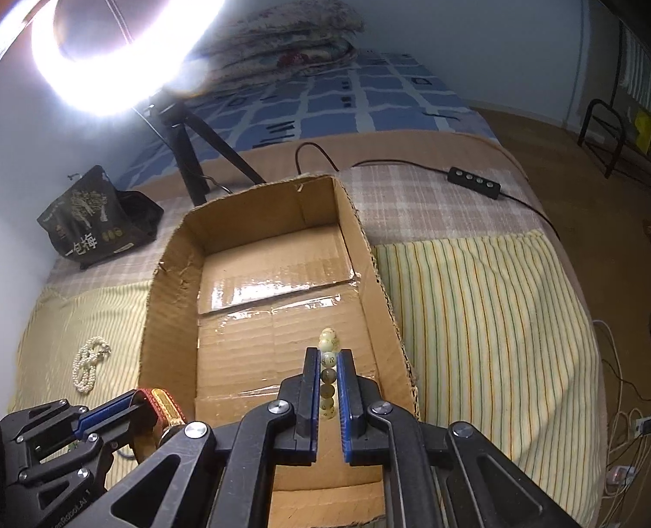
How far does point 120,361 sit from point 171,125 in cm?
27.6

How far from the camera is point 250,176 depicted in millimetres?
345

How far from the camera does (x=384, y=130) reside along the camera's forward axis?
42.9cm

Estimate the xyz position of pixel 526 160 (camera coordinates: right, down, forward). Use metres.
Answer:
(0.905, -0.494, 0.875)

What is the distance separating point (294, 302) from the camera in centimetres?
22.8

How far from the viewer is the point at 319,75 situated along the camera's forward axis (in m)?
0.765

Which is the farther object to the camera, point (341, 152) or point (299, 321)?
point (341, 152)

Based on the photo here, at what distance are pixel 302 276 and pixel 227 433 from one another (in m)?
0.181

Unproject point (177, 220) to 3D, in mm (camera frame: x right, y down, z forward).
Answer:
(-224, -71, 354)

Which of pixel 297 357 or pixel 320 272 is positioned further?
pixel 320 272

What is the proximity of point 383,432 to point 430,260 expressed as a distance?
0.191 m

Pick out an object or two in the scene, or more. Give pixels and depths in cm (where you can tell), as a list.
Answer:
- cream bead bracelet (328, 338)
- power strip (473, 180): 28.2 cm
- watch strap (162, 400): 11.2 cm

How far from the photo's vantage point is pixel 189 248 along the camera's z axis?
0.828ft

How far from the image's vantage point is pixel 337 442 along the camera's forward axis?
0.153 meters

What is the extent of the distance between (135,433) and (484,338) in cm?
25.5

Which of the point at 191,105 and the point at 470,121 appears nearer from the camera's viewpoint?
the point at 470,121

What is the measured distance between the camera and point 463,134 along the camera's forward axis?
14.91 inches

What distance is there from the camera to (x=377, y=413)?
0.073 meters
